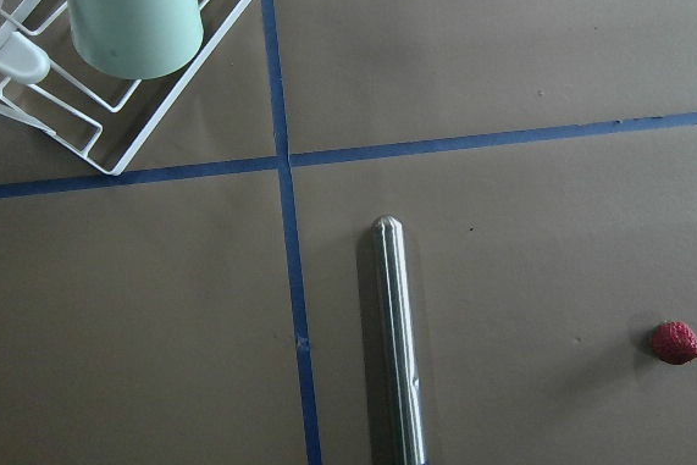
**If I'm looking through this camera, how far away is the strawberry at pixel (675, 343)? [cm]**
40.6 centimeters

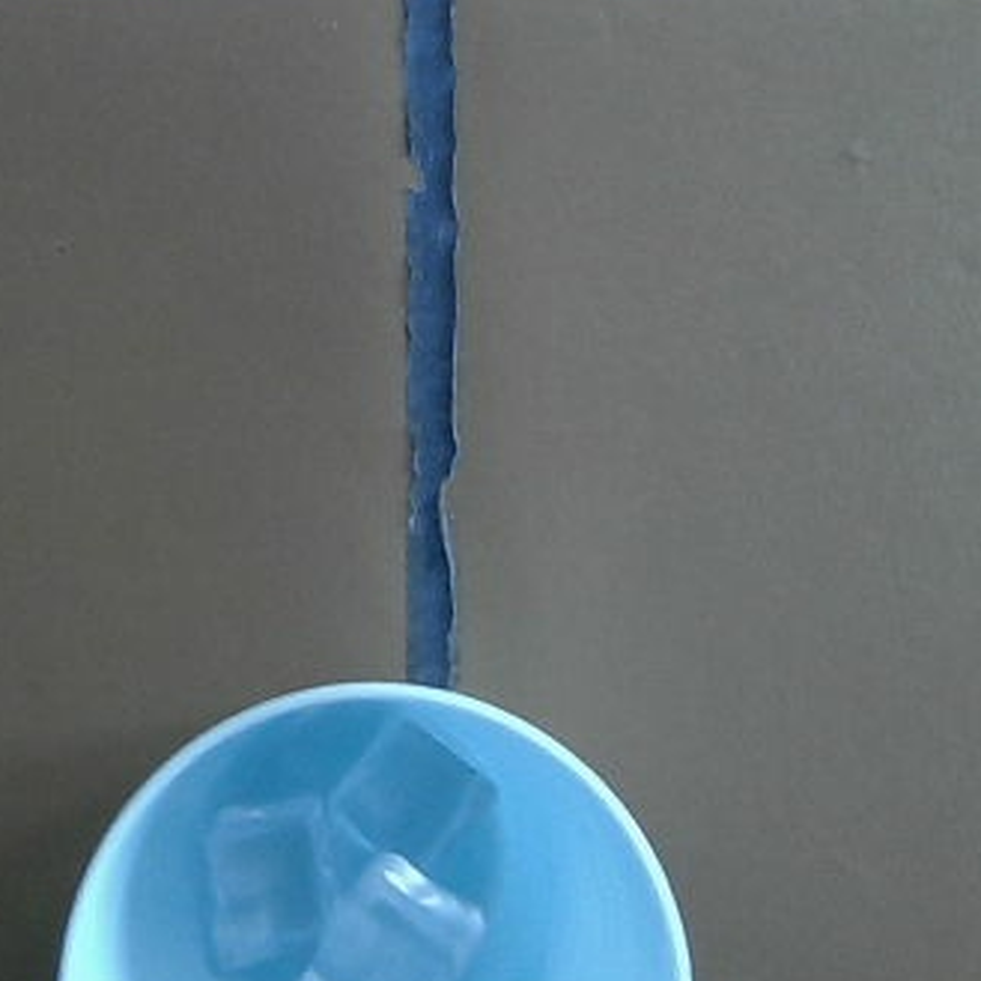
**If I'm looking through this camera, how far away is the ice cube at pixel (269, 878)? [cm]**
24.4 centimeters

